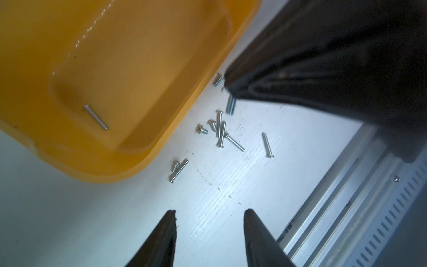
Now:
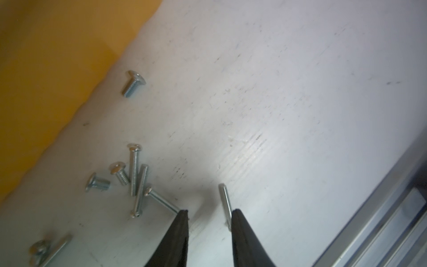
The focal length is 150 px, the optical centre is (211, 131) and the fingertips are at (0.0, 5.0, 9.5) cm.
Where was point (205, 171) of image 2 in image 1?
[254, 126]
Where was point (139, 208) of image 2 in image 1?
[222, 144]
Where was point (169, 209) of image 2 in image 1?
[236, 146]
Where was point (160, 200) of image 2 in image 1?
[231, 141]
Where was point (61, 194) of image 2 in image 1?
[183, 136]
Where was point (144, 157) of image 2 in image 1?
[223, 117]
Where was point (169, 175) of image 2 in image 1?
[235, 128]
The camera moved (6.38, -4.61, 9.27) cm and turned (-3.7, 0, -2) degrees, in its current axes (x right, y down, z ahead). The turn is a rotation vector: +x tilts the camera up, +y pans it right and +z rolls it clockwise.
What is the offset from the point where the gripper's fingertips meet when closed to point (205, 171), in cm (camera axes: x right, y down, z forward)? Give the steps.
In image 1: (254, 126)
Lens distortion: small
With the camera's turn undone = (254, 126) rotated by (3.7, 0, 2) degrees = (254, 118)
Disparity in y = 118 − 171 = -53 px
Pixels from centre = 118 − 131 = -13 px
Depth = (focal length × move down − pixels from centre × move ahead) / disparity = (150 × (-4.61) − (-13) × 9.27) / (-53) = (-691.5 − (-120.51)) / (-53) = -570.99 / (-53) = 10.8 cm
Right of the camera ≈ -0.4 cm
Down from the camera ≈ 2.7 cm
Offset = (right, down, depth) − fingertips = (-0.4, 2.7, 10.8) − (0.0, 5.0, 9.5) = (-0.4, -2.3, 1.3) cm
Between the fingers? no
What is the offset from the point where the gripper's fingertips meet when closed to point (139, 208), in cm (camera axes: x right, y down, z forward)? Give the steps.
In image 1: (222, 144)
Lens distortion: small
With the camera's turn undone = (222, 144) rotated by (3.7, 0, 2) degrees = (222, 135)
Disparity in x = 222 − 139 = 83 px
Pixels from centre = 222 − 211 = 11 px
Depth = (focal length × move right − pixels from centre × move ahead) / disparity = (150 × 6.38 − 11 × 9.27) / 83 = (957 − 101.97) / 83 = 855.03 / 83 = 10.3 cm
Right of the camera ≈ -5.0 cm
Down from the camera ≈ 5.0 cm
Offset = (right, down, depth) − fingertips = (-5.0, 5.0, 10.3) − (0.0, 5.0, 9.5) = (-5.0, 0.0, 0.8) cm
Between the fingers? no
